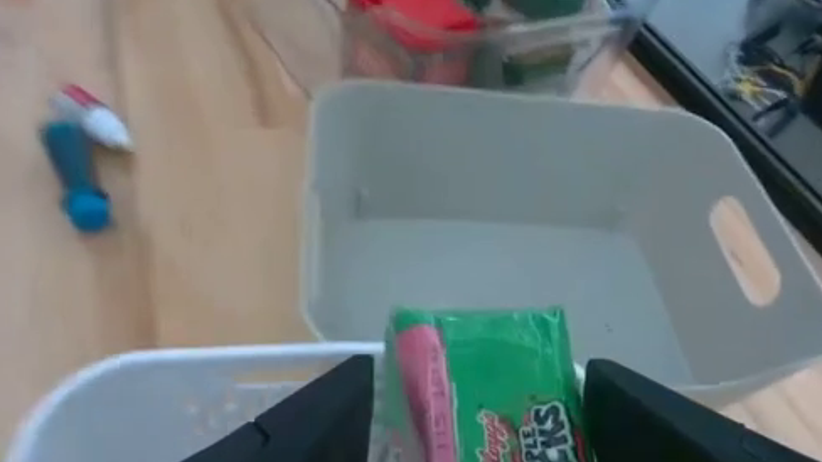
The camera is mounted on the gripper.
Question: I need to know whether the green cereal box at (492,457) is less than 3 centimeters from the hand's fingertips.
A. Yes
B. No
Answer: A

